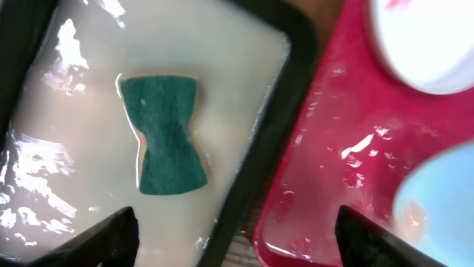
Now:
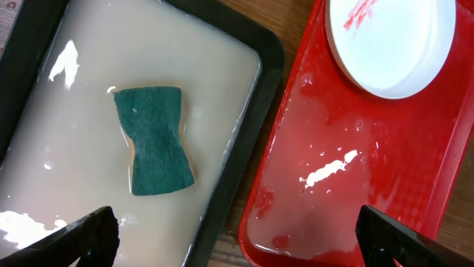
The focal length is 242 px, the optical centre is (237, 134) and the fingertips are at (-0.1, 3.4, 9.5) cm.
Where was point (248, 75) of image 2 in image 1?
[273, 62]
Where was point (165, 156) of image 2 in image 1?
[175, 154]
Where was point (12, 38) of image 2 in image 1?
out of view
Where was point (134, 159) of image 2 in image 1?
[145, 153]
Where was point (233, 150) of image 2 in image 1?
[252, 148]
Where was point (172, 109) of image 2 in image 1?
[185, 103]
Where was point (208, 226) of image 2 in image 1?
[222, 228]
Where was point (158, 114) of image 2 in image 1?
[169, 108]
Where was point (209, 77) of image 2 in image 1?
[229, 65]
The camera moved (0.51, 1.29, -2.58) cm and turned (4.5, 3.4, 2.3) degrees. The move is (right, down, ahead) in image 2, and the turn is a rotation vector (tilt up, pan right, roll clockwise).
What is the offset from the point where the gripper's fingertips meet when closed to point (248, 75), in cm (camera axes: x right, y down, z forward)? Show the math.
Same point in image 1: (273, 62)
Lens distortion: small
Corrected for the turn = (273, 62) rotated by (-4.5, -3.4, -2.3) degrees = (255, 82)
Disparity in x = 255 - 248 = 7 px, too small to triangulate
Estimated depth ≈ 24.3 cm
Right of the camera = (x - centre x) * depth / focal length = (248 - 237) * 24.3 / 242 = 1.1 cm
Down from the camera = (y - centre y) * depth / focal length = (75 - 134) * 24.3 / 242 = -5.9 cm
From the fingertips = (right, down, depth) - fingertips = (1.1, -5.9, 24.3) - (-0.1, 3.4, 9.5) = (1.2, -9.3, 14.8) cm
Between the fingers? no
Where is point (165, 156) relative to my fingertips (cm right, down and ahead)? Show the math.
Same point in image 1: (175, 154)
Lens distortion: small
Corrected for the turn = (175, 154) rotated by (-4.5, -3.4, -2.3) degrees = (160, 177)
Disparity in y = 177 - 156 = 21 px
Pixels from centre = 177 - 134 = 43 px
Depth = (focal length * move down - pixels from centre * move ahead) / disparity = (242 * 1.29 - 43 * (-2.58)) / 21 = (312.18 - (-110.94)) / 21 = 423.12 / 21 = 20.1 cm
Right of the camera = (x - centre x) * depth / focal length = (165 - 237) * 20.1 / 242 = -6.0 cm
Down from the camera = (y - centre y) * depth / focal length = (156 - 134) * 20.1 / 242 = 1.8 cm
From the fingertips = (right, down, depth) - fingertips = (-6.0, 1.8, 20.1) - (-0.1, 3.4, 9.5) = (-5.9, -1.6, 10.6) cm
Between the fingers? no
